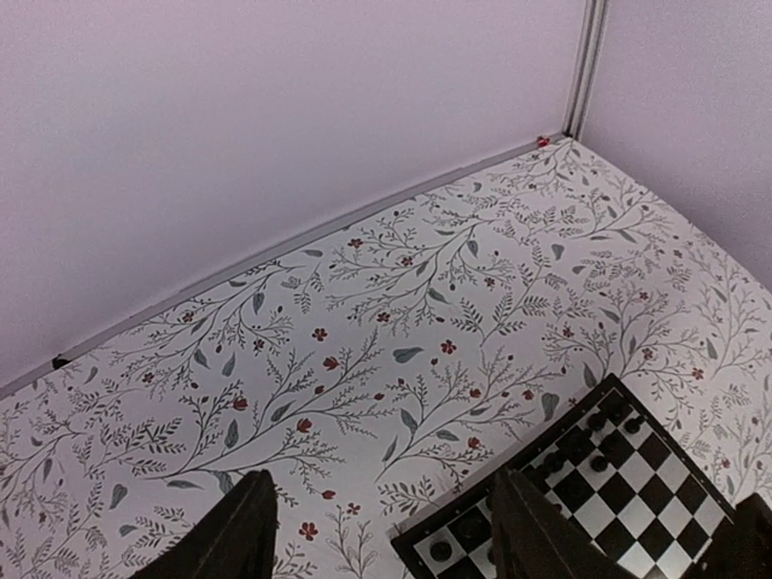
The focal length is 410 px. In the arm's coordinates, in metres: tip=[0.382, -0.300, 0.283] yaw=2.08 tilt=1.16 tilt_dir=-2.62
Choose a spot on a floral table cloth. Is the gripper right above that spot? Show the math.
Floral table cloth: pixel (366, 367)
Going straight down, the gripper lands at: (392, 553)
Offset right in the picture ≈ -0.025 m
Offset up in the picture ≈ 0.189 m
Picture right, in the arm's axes = (cos(yaw), sin(yaw)) = (cos(2.08), sin(2.08)) = (-0.487, 0.873)
Picture up, in the arm's axes = (-sin(yaw), cos(yaw)) = (-0.873, -0.487)
Move = offset right × picture right + offset up × picture up = -0.025 × (-0.487, 0.873) + 0.189 × (-0.873, -0.487) = (-0.153, -0.114) m
Target = tip + move = (0.382, -0.300) + (-0.153, -0.114) = (0.229, -0.414) m
Distance to move = √((-0.153)² + (-0.114)²) = 0.191 m
Lined up (within 0.02 m)? 0.191 ≥ 0.02, so no
